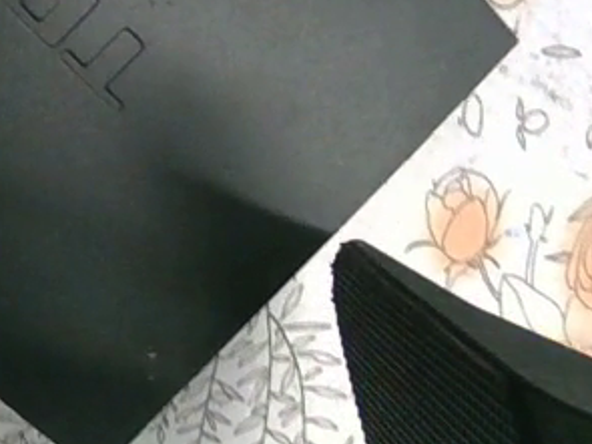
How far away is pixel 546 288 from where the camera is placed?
19.5 centimetres

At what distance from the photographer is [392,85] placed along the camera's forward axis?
5.54 inches

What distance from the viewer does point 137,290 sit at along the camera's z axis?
0.13 m

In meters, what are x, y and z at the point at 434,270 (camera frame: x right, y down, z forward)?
(0.026, 0.009, 0.184)

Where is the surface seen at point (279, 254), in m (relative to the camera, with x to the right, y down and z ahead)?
(-0.003, 0.005, 0.141)

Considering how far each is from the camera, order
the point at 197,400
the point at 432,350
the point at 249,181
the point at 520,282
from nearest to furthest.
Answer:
the point at 432,350 < the point at 249,181 < the point at 197,400 < the point at 520,282

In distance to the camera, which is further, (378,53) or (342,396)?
(342,396)

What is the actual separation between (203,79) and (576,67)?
0.09 metres

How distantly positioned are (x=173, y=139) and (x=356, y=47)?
0.03 metres

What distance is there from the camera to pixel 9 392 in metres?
0.13

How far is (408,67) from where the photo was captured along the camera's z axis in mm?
141

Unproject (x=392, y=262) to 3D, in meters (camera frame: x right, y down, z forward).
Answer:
(0.014, 0.006, 0.138)

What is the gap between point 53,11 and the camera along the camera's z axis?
0.387 ft

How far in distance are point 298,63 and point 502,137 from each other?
6.3cm

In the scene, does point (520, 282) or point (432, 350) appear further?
point (520, 282)

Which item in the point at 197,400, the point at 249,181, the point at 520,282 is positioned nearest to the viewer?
the point at 249,181

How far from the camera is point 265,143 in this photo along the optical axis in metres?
0.14

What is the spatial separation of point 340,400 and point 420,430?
0.07 meters

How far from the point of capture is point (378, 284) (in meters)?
0.13

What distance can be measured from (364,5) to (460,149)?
52 millimetres

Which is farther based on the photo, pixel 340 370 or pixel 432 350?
pixel 340 370

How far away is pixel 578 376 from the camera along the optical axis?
9.6 centimetres
